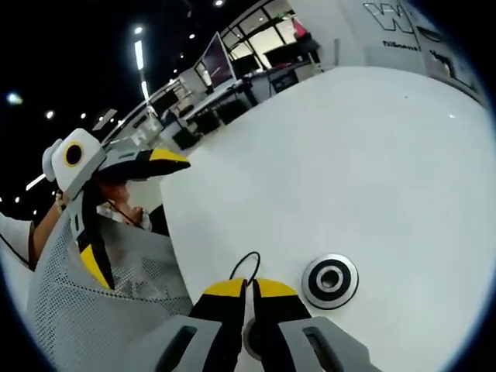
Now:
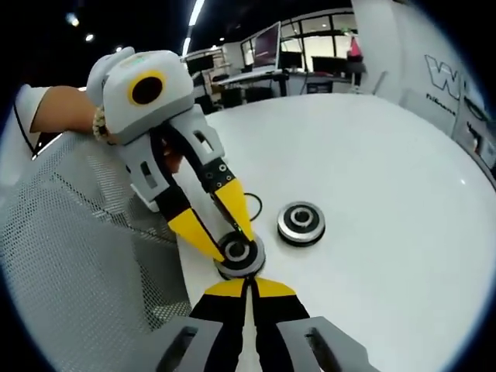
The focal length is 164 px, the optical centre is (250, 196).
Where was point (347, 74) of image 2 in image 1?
[304, 56]
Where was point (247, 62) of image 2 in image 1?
[207, 83]
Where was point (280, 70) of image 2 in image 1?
[239, 80]
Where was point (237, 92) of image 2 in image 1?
[211, 115]
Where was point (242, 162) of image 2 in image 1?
[237, 211]
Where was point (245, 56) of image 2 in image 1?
[203, 78]
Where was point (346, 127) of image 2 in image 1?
[333, 116]
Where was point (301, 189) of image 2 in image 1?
[316, 228]
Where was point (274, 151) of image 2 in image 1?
[268, 183]
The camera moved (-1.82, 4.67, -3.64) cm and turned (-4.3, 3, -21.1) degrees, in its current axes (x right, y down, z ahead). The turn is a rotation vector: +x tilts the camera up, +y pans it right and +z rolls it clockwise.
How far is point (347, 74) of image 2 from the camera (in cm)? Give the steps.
Same point in image 1: (304, 56)
Lens distortion: too large to triangulate
Depth by eye: about 152.8 cm
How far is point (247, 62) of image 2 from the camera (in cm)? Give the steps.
Same point in image 1: (207, 83)
Lens distortion: too large to triangulate
Depth by eye: about 331.4 cm
